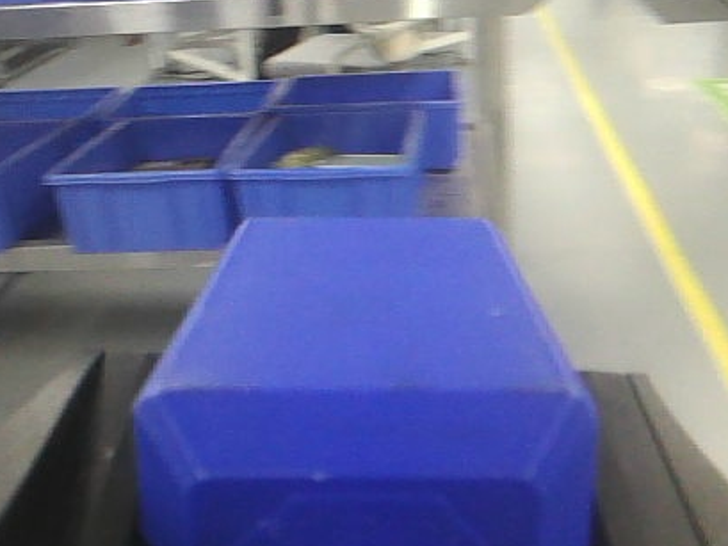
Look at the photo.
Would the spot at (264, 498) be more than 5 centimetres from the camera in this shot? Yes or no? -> Yes.
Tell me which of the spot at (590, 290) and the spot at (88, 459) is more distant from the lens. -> Probably the spot at (590, 290).
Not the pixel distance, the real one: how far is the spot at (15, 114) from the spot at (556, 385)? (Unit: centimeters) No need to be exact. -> That's roughly 224 centimetres.
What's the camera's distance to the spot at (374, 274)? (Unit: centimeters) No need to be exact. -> The camera is 10 centimetres from the spot at (374, 274).
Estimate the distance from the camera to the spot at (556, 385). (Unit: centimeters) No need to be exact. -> Close to 8 centimetres.
